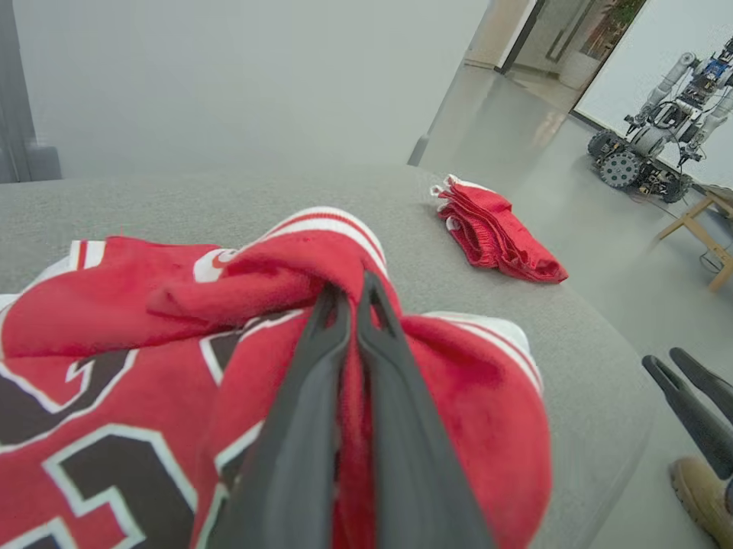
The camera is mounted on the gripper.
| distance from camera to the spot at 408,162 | 1194 millimeters. |
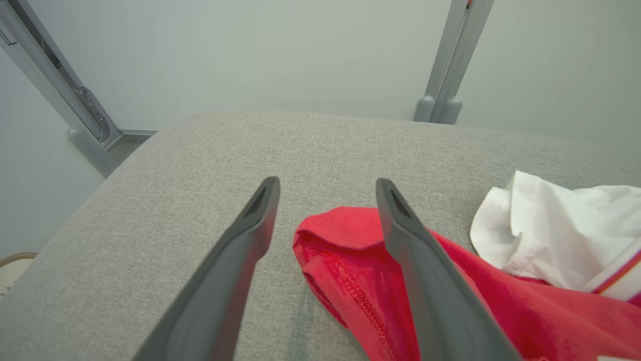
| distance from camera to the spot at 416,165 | 259 millimeters. |
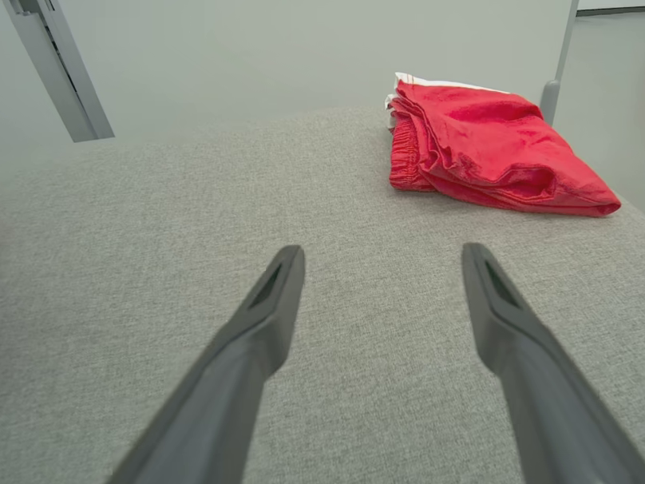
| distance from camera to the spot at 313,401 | 186 millimeters. |
